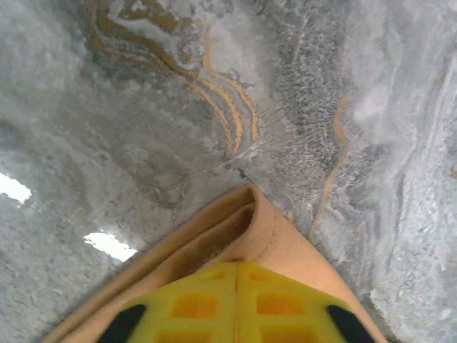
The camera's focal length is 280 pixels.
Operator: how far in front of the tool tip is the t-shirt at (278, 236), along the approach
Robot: 0.6 cm in the pointing direction.
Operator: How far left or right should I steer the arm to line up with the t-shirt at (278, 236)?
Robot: About 1.4 cm right, I think.
